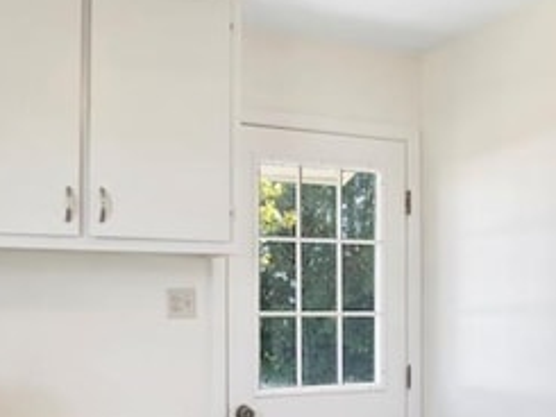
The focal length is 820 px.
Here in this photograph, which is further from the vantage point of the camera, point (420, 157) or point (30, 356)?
point (420, 157)

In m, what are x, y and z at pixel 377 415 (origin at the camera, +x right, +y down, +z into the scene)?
(0.42, 0.87, 3.35)

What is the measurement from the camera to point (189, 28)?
2795 millimetres

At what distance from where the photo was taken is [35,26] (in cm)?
259

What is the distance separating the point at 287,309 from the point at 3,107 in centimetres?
134

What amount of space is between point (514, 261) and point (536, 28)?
0.84 metres

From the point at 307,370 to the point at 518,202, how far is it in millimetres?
1061

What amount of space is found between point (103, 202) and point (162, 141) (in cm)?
29

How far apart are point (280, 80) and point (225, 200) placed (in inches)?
29.1

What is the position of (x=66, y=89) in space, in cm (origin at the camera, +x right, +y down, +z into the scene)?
(-66, -36, 261)

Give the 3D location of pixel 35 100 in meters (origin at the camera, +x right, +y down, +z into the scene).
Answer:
(-0.74, -0.32, 2.57)

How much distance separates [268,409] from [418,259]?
91 cm

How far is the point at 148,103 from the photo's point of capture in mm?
2718

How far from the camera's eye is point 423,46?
11.4ft

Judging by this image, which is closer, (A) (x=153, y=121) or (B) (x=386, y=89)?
(A) (x=153, y=121)

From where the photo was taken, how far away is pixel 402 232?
11.4 feet

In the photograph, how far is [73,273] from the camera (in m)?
2.90

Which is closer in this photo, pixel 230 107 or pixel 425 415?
pixel 230 107

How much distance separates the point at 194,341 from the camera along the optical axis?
3.07 meters

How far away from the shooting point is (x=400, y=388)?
3401 mm

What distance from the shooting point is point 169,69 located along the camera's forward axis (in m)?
2.76
